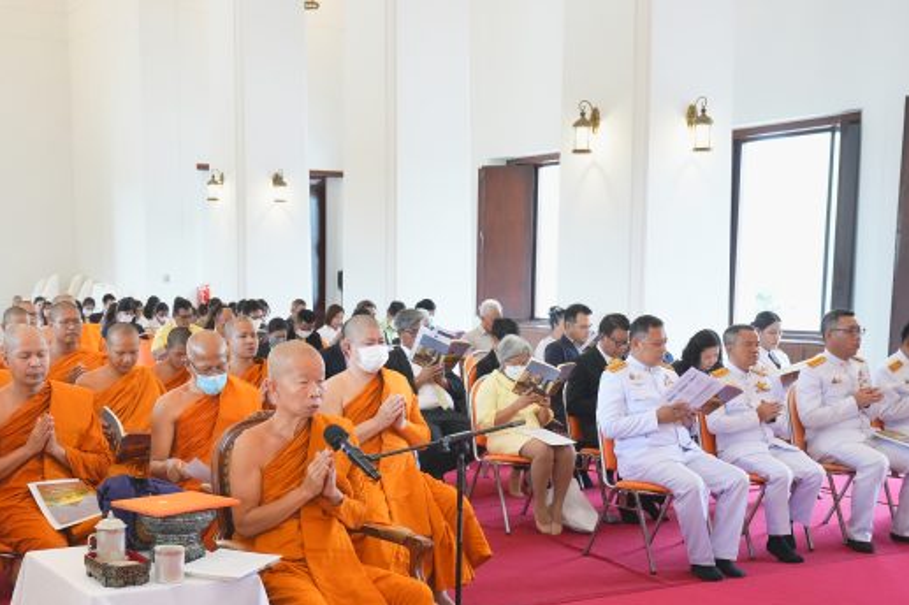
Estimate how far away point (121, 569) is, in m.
3.76
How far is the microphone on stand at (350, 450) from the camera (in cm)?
408.2
